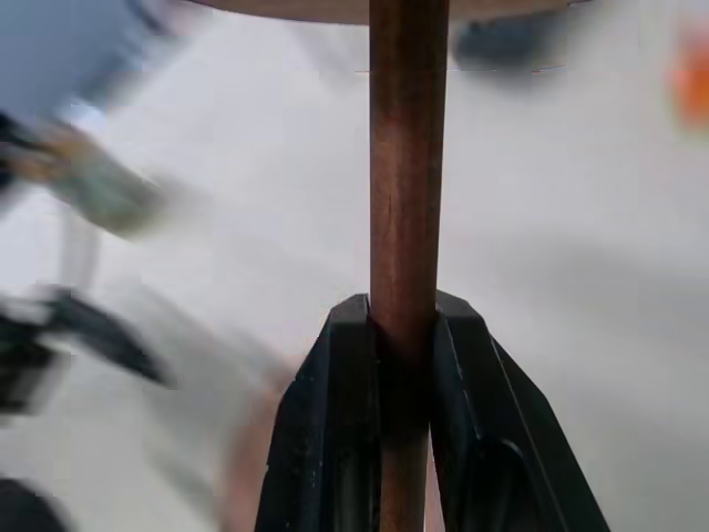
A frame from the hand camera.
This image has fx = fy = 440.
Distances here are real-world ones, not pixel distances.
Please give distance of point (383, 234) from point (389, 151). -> 14 millimeters
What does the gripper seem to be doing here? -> Holding or moving a brown rod.
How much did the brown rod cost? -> Can't tell from the photo.
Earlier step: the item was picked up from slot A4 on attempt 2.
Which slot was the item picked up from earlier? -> It was picked up from slot A4.
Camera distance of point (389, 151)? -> 75 millimeters
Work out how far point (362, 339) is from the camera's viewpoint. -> 75 millimeters
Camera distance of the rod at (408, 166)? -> 75 millimeters
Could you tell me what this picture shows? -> Two black gripper jaws hold a brown, wood-like rod upright above a pale surface, with several blurry objects around it.
